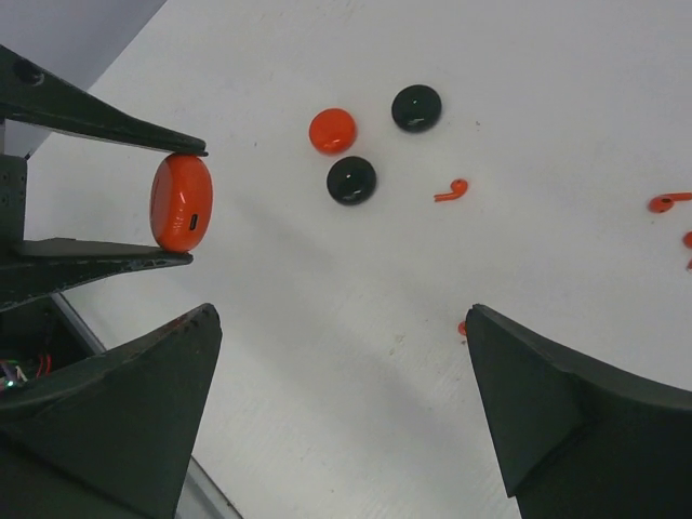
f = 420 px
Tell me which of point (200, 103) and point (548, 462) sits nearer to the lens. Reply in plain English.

Comparing point (200, 103) with point (548, 462), the nearer to the camera is point (548, 462).

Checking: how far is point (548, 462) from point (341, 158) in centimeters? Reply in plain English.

A string stretched from point (548, 462) to point (341, 158) would measure 37.6 cm.

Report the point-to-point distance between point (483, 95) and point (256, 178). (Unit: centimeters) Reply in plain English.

The straight-line distance between point (483, 95) and point (256, 178) is 24.6 cm.

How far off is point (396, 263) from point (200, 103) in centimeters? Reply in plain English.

Straight-line distance, point (200, 103) to point (396, 263): 32.2 cm.

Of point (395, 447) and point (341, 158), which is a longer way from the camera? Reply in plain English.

Depth comparison of point (395, 447) and point (341, 158): the farther is point (341, 158).

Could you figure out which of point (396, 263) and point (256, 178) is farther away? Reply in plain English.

Of point (396, 263) and point (256, 178), the more distant from the viewpoint is point (256, 178).

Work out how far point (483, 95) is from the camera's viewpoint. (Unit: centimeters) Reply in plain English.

From the look of it, point (483, 95) is 40.8 cm from the camera.

